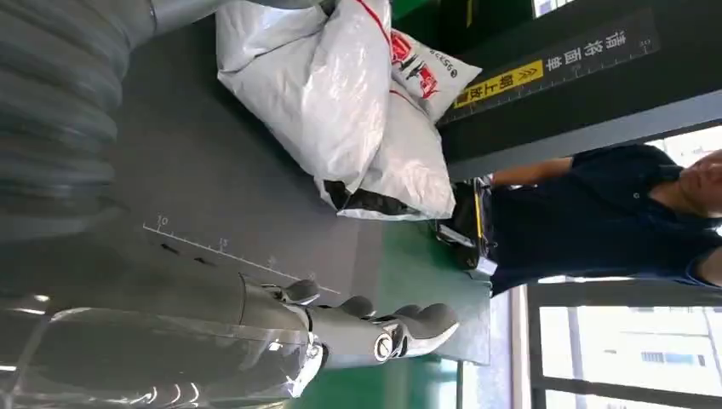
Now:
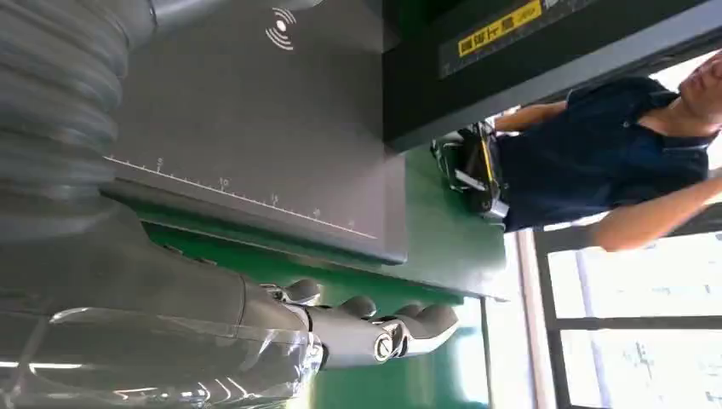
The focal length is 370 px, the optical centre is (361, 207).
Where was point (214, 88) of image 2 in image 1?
[171, 116]
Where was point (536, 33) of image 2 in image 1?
[536, 95]
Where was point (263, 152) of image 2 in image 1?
[220, 190]
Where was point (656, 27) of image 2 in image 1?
[663, 107]
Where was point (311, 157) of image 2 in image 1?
[278, 199]
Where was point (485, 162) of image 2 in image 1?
[476, 216]
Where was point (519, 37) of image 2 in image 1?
[517, 96]
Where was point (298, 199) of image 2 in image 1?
[254, 246]
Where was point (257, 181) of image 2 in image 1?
[207, 222]
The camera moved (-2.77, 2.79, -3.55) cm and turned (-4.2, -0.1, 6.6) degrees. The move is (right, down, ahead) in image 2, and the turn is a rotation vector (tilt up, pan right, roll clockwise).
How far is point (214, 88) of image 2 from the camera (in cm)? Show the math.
Same point in image 1: (171, 116)
Lens distortion: small
Corrected for the turn = (171, 116) rotated by (4.2, 0.1, -6.6) degrees = (157, 110)
Disparity in x = 157 - 214 = -57 px
Pixels from centre = 157 - 361 = -204 px
Depth = (focal length * move right - pixels from centre * move ahead) / disparity = (370 * (-2.77) - (-204) * (-3.55)) / (-57) = (-1024.9 - 724.2) / (-57) = -1749.1 / (-57) = 30.7 cm
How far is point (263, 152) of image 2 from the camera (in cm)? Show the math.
Same point in image 1: (220, 190)
Lens distortion: small
Corrected for the turn = (220, 190) rotated by (4.2, 0.1, -6.6) degrees = (218, 179)
Disparity in x = 218 - 263 = -45 px
Pixels from centre = 218 - 361 = -143 px
Depth = (focal length * move right - pixels from centre * move ahead) / disparity = (370 * (-2.77) - (-143) * (-3.55)) / (-45) = (-1024.9 - 507.65) / (-45) = -1532.55 / (-45) = 34.1 cm
